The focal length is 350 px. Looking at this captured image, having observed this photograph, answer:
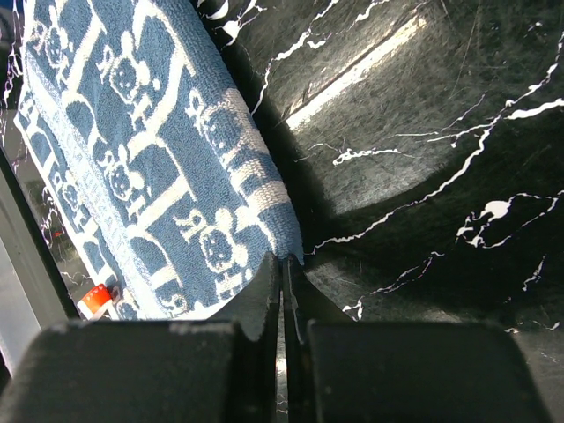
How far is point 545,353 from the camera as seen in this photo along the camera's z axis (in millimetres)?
111

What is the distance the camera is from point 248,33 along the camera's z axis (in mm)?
150

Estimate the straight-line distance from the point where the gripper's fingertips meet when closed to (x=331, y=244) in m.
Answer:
0.02

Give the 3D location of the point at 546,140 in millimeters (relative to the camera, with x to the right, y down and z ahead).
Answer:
(75, -21, 97)

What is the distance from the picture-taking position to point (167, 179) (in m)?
0.20

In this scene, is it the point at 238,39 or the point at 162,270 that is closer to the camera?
the point at 238,39

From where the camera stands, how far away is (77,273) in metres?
0.35

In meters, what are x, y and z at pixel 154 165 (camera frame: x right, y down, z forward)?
(-0.076, -0.029, 0.200)

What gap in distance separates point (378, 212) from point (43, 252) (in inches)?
16.81

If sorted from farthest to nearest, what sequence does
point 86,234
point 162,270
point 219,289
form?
1. point 86,234
2. point 162,270
3. point 219,289

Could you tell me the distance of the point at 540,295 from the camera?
108 mm

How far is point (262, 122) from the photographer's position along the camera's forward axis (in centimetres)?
15.8

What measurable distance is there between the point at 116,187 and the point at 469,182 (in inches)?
8.36

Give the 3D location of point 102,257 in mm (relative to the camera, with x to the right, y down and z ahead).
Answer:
(-147, 34, 276)

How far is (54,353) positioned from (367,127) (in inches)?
4.68

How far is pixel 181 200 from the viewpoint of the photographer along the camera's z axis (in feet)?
0.63

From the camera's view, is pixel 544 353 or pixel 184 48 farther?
pixel 184 48

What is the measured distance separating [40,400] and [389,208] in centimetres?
12.0

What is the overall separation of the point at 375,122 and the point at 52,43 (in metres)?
0.24

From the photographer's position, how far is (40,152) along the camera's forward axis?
0.960 feet

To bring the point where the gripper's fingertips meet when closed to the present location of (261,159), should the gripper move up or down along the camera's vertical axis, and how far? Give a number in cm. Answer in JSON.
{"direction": "up", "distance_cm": 4.3}

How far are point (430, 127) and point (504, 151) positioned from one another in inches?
0.92

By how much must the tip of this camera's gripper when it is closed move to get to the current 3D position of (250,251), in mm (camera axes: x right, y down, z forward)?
(-15, -2, 17)

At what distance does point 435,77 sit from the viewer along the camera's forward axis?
0.363 ft

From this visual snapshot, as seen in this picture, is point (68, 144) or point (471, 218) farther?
point (68, 144)

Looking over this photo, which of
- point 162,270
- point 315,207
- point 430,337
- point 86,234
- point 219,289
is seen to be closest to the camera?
point 430,337

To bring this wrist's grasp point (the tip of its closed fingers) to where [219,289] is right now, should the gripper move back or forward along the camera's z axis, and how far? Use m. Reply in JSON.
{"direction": "forward", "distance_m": 0.044}
